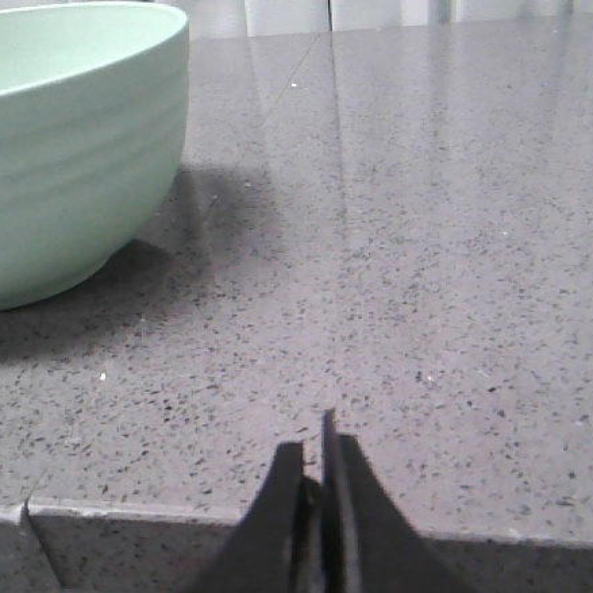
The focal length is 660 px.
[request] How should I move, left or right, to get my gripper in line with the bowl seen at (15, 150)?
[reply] Left.
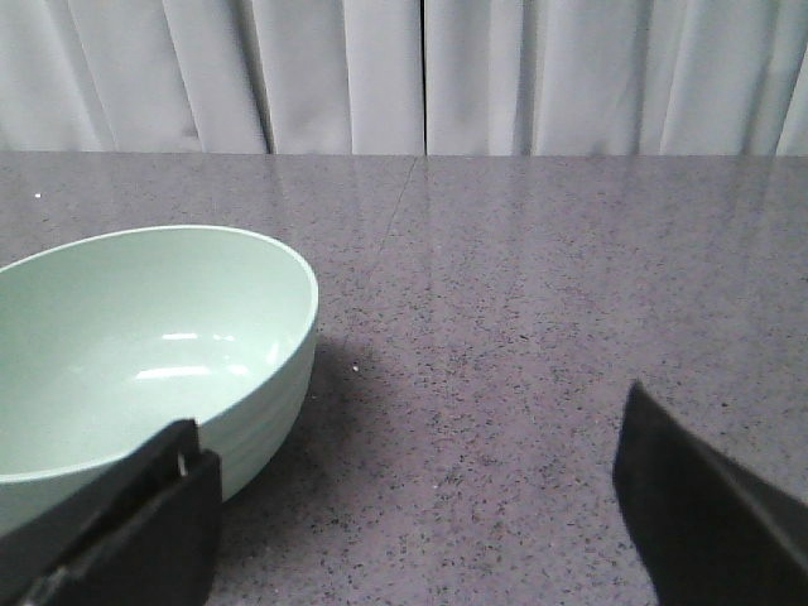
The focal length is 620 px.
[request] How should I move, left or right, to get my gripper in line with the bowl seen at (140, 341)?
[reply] Left.
